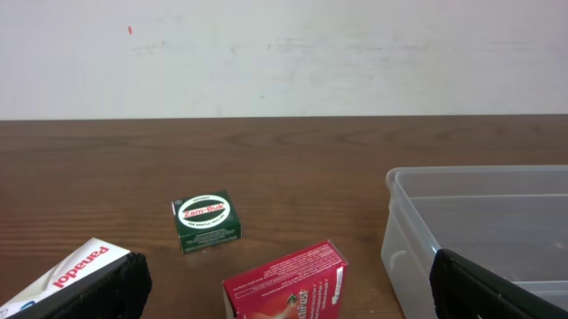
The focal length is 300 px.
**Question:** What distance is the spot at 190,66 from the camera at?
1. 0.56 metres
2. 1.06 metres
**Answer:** 1

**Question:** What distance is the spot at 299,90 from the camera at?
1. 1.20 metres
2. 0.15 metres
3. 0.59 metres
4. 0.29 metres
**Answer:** 3

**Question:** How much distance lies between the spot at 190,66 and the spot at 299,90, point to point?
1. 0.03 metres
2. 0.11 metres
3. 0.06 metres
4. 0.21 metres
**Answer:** 4

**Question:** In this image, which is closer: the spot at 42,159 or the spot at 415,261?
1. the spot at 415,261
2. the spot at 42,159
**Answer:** 1

